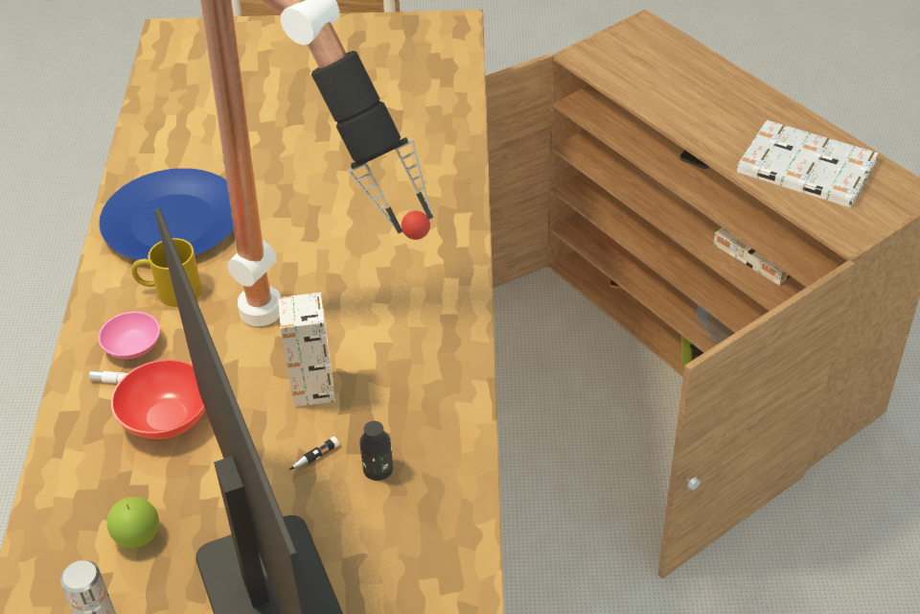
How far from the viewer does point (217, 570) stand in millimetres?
2020

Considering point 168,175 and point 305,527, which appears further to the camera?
point 168,175

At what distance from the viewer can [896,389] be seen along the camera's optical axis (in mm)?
3286

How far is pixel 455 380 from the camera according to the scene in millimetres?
2283

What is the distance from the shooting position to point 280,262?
249.7 centimetres

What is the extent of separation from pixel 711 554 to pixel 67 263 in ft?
6.107

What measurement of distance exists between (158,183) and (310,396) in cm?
64.9

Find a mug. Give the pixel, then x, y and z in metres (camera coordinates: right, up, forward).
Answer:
(163, 271), at (-0.509, 0.060, 2.365)

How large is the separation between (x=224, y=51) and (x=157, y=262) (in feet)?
1.839

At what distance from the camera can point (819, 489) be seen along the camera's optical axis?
10.123ft

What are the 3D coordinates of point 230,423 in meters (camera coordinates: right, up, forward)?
(-0.283, -0.144, 1.699)

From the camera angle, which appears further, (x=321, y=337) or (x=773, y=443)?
(x=773, y=443)

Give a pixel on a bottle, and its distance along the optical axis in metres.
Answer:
(376,452), 2.092 metres

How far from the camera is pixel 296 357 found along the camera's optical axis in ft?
7.120

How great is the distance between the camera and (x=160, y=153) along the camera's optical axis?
2731 mm

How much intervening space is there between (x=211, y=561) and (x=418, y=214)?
0.595m

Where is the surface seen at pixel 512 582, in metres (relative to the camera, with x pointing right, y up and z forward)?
(0.111, -0.587, 2.936)

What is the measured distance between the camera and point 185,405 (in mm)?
2255

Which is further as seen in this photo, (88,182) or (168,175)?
(88,182)
